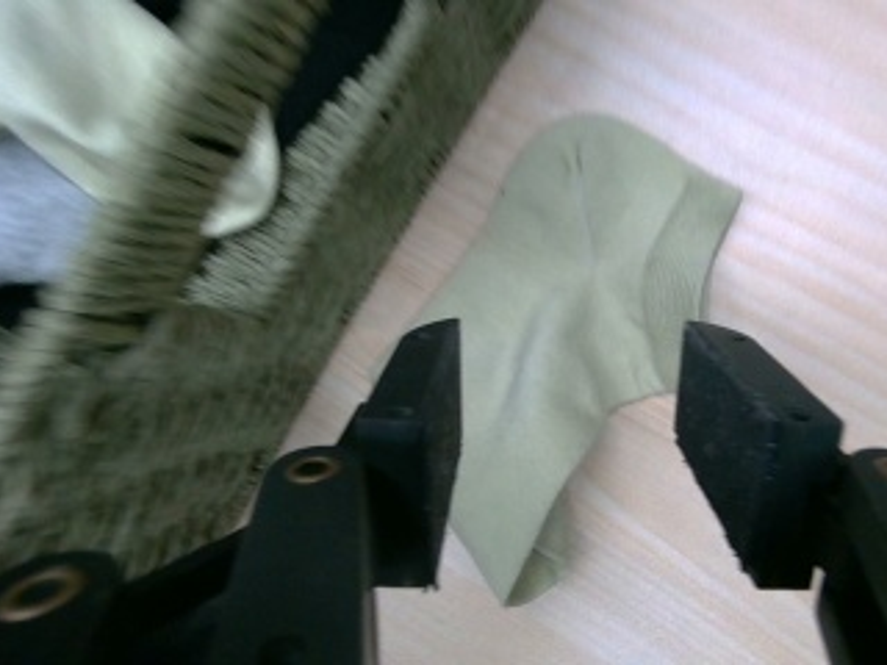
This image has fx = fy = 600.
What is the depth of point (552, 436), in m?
0.196
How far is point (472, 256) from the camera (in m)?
0.202
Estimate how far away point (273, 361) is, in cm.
16.2
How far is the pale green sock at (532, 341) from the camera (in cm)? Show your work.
Physical size ~ 7.4 cm
Opposite edges: (441, 285), (629, 401)
Size in the image = sqrt((629 - 441)**2 + (401 - 285)**2) = 221 px
Depth = focal length * physical size / size in the image = 600 * 7.4 / 221 = 20.1 cm
